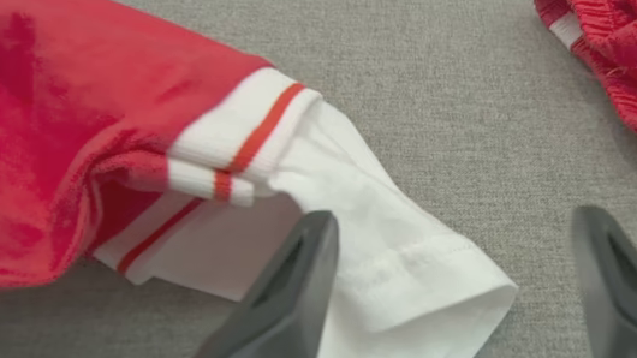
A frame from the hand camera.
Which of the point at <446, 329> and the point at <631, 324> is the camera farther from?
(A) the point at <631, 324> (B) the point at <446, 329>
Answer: (B)
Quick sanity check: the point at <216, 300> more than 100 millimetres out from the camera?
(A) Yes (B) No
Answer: (A)
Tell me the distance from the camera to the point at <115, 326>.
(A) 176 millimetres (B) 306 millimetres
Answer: (A)
